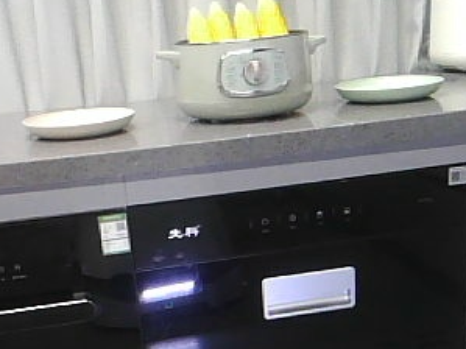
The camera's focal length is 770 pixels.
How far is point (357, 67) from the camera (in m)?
1.852
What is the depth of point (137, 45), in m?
1.742
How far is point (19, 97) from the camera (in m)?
1.733
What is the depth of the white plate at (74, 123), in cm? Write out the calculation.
True size ≈ 17.4 cm
Edges: (27, 128), (131, 118)
Apparent size = √((131 - 27)² + (128 - 118)²) = 104 px
Depth = focal length × true size / apparent size = 770 × 17.4 / 104 = 128.8 cm
